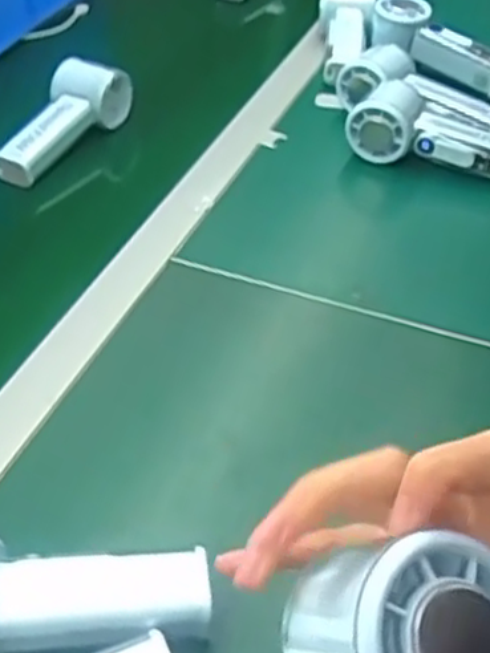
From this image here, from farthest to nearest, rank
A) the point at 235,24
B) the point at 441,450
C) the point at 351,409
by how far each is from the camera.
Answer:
the point at 235,24
the point at 351,409
the point at 441,450

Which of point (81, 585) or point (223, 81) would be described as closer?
point (81, 585)

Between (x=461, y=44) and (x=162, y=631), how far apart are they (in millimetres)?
655

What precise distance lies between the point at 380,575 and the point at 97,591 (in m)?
0.215

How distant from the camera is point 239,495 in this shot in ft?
1.691

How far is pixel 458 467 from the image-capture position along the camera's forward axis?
26.1 cm

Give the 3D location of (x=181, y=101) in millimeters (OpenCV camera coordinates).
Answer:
(-98, -346, 1326)

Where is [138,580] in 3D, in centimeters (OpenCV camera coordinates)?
(-5.1, 12.0, 43.6)

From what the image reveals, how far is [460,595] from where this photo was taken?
0.838ft

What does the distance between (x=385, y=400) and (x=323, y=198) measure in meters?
0.248

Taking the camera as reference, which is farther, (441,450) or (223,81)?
(223,81)

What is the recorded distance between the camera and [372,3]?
2.943 feet

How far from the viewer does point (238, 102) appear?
4.431 ft

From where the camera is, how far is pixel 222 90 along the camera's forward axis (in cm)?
133.0

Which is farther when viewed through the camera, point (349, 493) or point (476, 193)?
point (476, 193)

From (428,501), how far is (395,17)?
73.2cm

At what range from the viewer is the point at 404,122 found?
730mm

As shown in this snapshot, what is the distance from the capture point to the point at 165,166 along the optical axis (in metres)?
1.398

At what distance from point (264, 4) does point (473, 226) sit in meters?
0.637

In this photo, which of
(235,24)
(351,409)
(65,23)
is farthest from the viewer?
(235,24)

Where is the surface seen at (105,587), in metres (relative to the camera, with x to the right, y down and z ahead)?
(-0.066, 0.122, 0.432)

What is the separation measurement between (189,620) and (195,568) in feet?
0.082

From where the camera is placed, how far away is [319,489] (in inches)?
10.67
